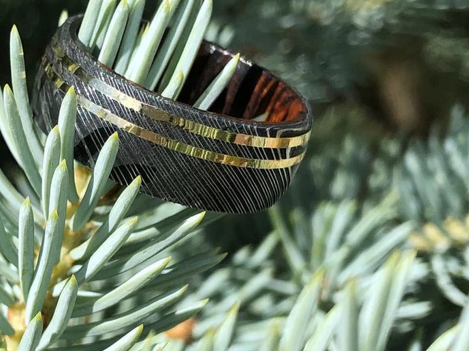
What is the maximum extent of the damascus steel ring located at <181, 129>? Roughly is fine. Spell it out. Two centimetres.
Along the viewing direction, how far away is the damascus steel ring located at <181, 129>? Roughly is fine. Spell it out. Seven centimetres.
